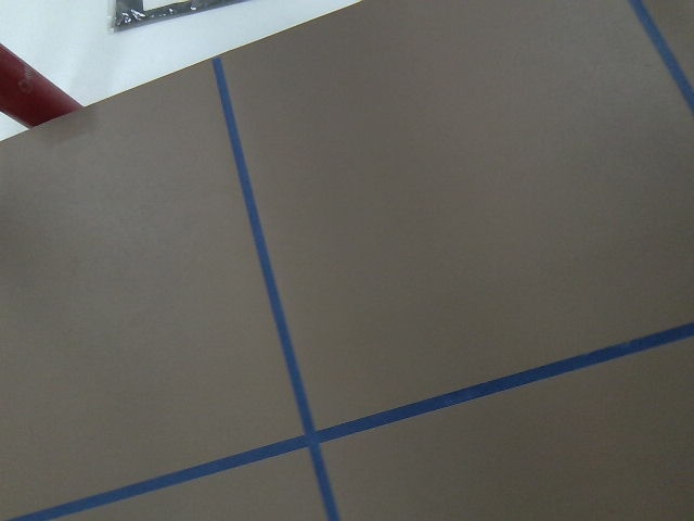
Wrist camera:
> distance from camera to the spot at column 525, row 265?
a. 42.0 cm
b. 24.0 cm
a. 42.0 cm
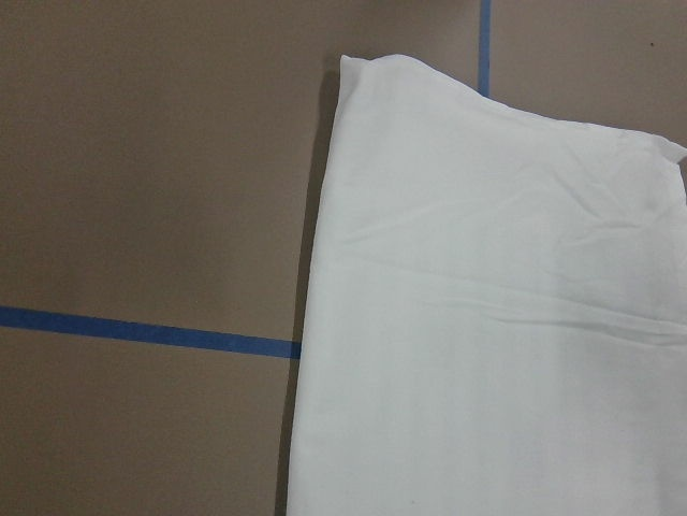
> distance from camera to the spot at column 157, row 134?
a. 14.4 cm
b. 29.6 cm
b. 29.6 cm
